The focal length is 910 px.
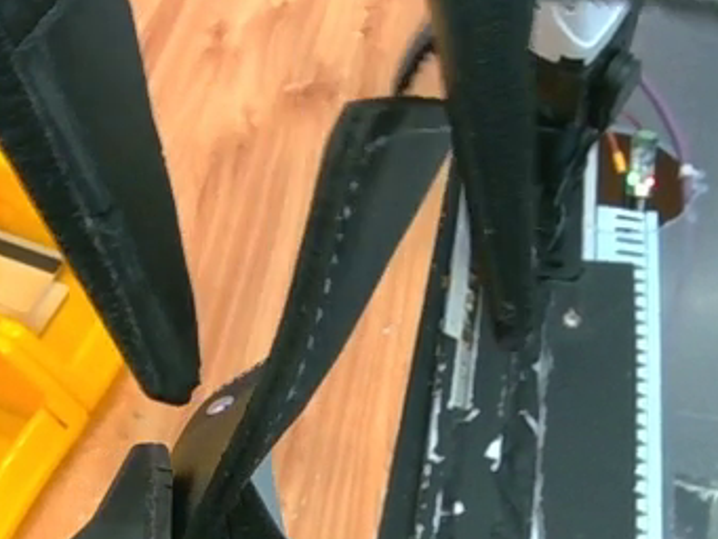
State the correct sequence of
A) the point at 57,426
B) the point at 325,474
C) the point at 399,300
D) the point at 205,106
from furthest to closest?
the point at 205,106, the point at 399,300, the point at 325,474, the point at 57,426

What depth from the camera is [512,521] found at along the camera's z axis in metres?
0.517

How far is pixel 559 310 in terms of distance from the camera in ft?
1.993

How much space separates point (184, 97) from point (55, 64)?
63.9 cm

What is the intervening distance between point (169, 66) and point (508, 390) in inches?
14.82

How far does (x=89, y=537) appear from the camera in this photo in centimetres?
10.0

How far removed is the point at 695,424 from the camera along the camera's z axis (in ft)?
1.850

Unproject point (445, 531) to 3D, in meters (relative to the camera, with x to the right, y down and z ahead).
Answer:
(0.047, 0.146, 0.509)

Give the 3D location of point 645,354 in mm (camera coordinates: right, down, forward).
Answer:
(172, 54, 590)

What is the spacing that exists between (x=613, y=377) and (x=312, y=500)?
7.86 inches

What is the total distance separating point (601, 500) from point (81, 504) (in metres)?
0.294

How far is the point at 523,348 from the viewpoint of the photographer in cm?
58.4

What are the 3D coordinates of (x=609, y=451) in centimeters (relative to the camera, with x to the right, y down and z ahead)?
(14.2, 10.6, 54.7)

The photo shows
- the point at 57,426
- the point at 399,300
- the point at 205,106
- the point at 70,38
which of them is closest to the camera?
the point at 70,38

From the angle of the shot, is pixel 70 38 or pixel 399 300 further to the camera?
pixel 399 300

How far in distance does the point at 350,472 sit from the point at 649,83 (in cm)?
40.3

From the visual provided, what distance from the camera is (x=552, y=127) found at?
0.574 m

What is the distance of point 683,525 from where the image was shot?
0.522 m

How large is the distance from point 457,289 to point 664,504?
0.591 feet

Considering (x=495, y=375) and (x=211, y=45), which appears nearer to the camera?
(x=495, y=375)

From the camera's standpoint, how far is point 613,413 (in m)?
0.562

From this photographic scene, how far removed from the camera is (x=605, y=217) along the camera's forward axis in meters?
0.661

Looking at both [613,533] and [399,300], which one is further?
[399,300]
